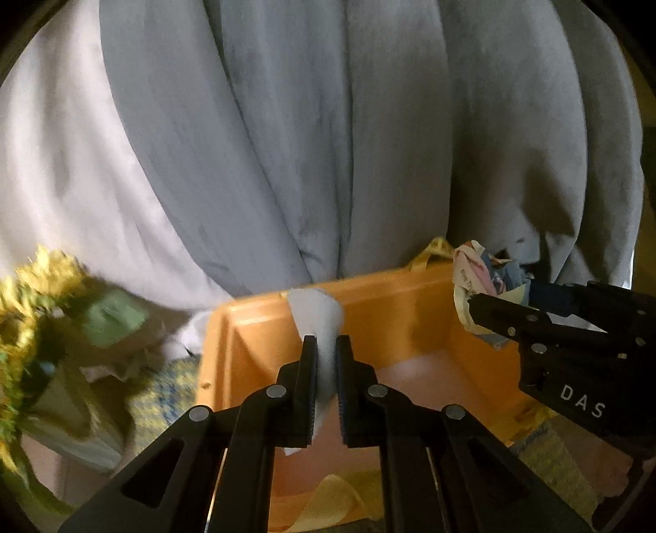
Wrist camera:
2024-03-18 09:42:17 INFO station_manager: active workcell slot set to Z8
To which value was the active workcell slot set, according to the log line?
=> Z8
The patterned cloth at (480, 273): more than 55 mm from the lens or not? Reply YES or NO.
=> YES
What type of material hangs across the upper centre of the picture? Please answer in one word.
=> Fabric
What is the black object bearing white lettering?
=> A robotic gripper part
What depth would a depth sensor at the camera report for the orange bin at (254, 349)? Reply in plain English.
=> 239 mm, roughly.
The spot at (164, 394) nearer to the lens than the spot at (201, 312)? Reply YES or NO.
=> YES
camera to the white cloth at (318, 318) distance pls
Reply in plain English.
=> I'd estimate 138 mm.
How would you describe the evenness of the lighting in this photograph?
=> The lighting is uneven, with bright areas on the pale fabric and deep shadows elsewhere.
